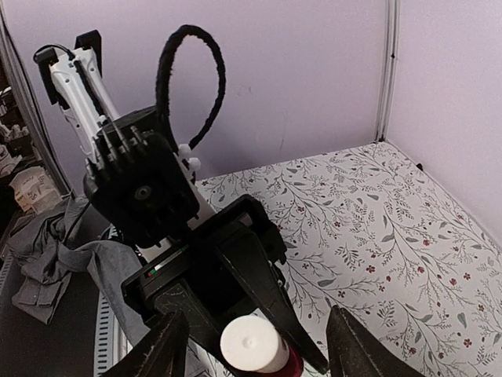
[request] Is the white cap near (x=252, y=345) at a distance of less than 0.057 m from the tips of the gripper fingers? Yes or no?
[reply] Yes.
